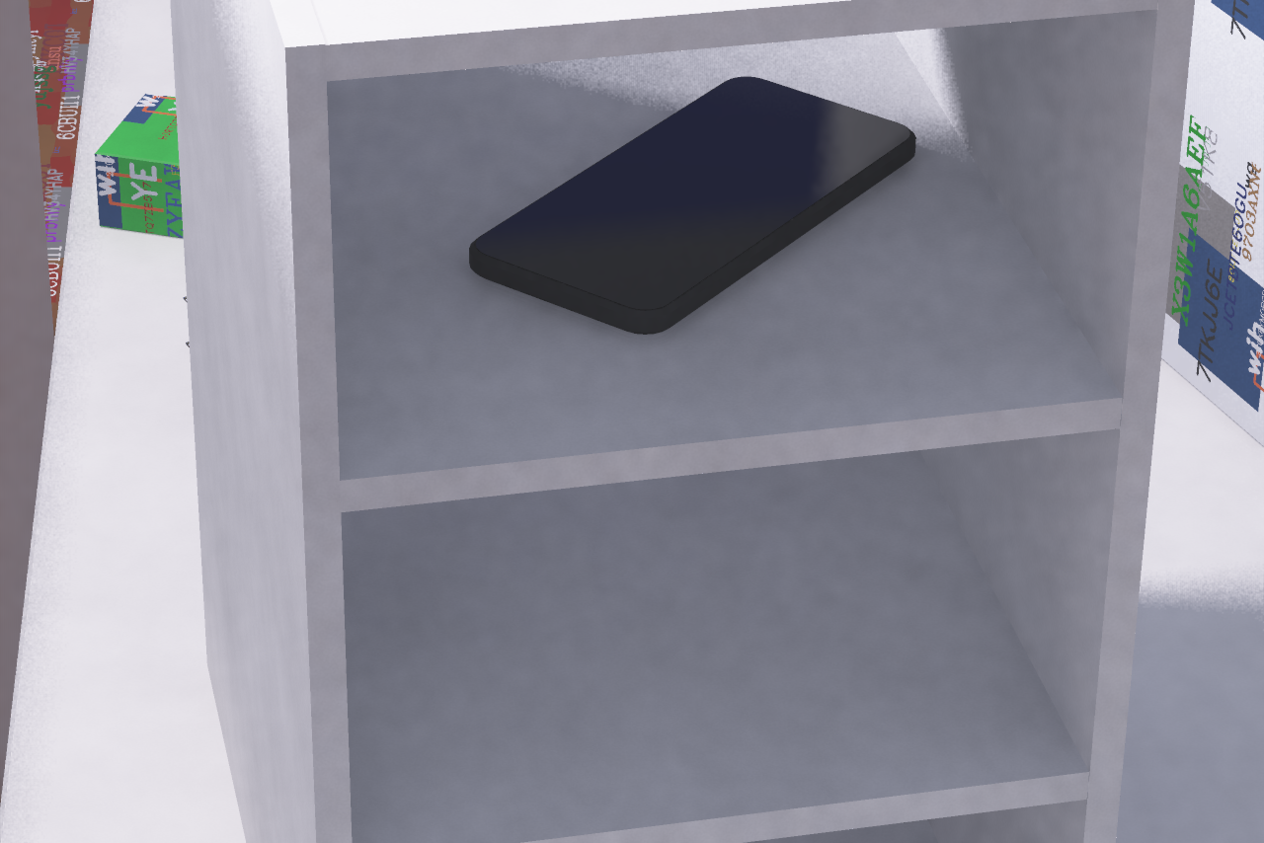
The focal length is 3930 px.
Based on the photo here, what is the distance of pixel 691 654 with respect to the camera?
4.120 feet

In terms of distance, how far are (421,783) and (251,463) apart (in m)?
0.118

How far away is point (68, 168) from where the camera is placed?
3226 mm

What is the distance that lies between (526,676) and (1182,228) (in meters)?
0.521

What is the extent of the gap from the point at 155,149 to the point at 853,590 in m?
0.595

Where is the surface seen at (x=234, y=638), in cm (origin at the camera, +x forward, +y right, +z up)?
(136.4, -13.8, -7.5)

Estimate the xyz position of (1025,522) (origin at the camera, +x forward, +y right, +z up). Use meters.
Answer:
(1.245, 0.125, -0.032)

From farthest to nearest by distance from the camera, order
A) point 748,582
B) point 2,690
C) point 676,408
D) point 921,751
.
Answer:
1. point 2,690
2. point 748,582
3. point 921,751
4. point 676,408

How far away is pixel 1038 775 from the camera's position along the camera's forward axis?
1203mm

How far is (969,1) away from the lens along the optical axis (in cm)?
105.6

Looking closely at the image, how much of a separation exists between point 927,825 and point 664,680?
0.194 m

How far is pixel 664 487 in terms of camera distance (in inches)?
52.79

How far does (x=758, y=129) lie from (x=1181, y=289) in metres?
0.461

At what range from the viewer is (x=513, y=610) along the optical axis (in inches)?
50.24

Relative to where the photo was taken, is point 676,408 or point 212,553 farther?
point 212,553

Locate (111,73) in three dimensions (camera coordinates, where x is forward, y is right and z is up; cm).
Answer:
(192.8, -25.6, 17.1)

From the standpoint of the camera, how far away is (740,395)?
1133 mm

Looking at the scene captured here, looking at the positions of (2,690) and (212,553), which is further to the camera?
(2,690)

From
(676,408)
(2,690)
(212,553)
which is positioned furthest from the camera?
(2,690)

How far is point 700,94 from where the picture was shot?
1.297 m

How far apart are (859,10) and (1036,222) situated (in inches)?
6.67

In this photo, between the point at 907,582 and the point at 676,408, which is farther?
the point at 907,582

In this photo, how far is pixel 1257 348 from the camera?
1629 mm
